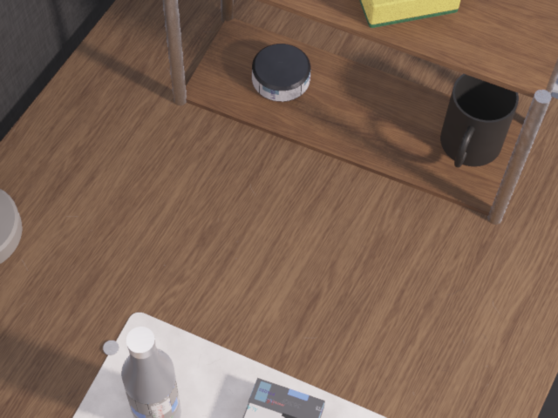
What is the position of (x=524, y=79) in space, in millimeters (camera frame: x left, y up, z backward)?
(-285, 150, -1269)

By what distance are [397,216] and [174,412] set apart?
419 mm

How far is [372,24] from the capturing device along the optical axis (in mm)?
1297

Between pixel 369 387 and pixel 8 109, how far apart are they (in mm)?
665

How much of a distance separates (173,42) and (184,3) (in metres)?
0.243

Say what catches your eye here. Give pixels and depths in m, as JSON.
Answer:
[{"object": "mug", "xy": [472, 132], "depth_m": 1.454}, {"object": "can", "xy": [281, 72], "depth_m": 1.570}]

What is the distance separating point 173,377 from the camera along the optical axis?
4.073 feet

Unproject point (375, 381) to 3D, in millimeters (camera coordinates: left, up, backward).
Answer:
(-122, -219, -1387)

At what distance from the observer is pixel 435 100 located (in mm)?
1594

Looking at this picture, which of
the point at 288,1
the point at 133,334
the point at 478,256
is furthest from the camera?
the point at 478,256

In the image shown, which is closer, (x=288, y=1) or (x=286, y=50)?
(x=288, y=1)

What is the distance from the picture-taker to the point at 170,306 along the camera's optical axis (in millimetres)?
1433

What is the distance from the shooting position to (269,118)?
1.572 m

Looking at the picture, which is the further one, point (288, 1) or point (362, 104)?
point (362, 104)

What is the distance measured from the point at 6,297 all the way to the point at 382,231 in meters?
0.510

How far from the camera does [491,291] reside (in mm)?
1453

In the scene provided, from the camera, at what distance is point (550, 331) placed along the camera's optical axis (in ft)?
4.680

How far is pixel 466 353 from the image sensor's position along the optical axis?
1.408m
